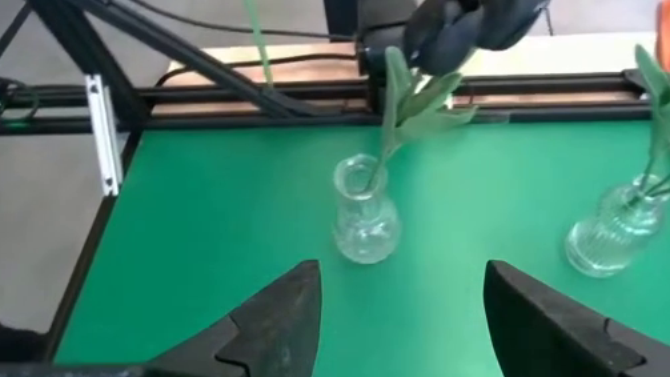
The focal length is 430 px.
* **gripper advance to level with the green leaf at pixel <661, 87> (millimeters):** 184
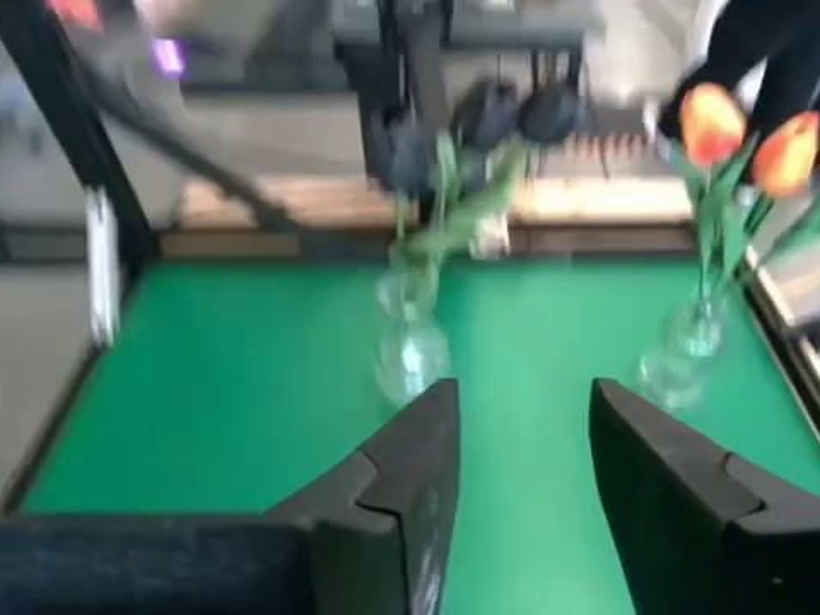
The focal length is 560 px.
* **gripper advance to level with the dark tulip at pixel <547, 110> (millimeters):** 250
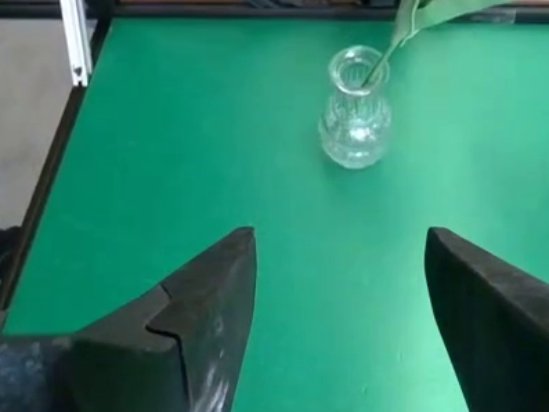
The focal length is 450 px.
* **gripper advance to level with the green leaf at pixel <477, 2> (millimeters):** 192
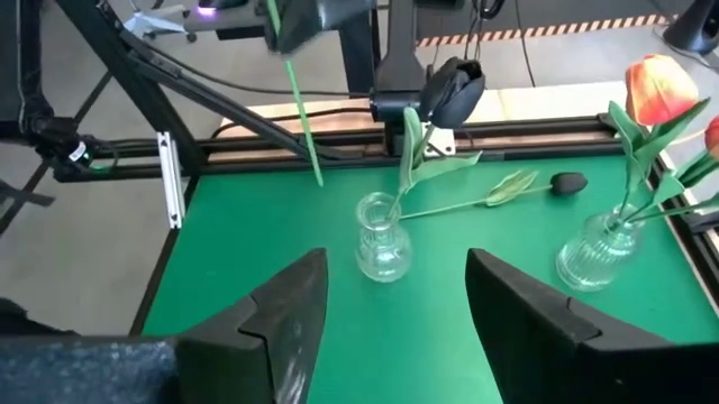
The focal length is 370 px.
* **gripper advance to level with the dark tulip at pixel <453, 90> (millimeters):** 128
